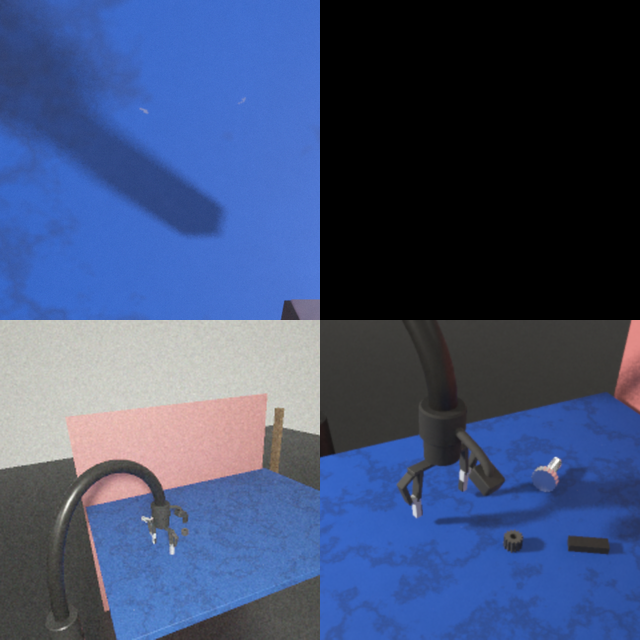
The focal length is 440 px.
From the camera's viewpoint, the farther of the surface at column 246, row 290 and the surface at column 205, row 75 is the surface at column 246, row 290.
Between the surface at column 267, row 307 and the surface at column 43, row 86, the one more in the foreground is the surface at column 43, row 86.
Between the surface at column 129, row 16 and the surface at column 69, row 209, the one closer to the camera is the surface at column 129, row 16.
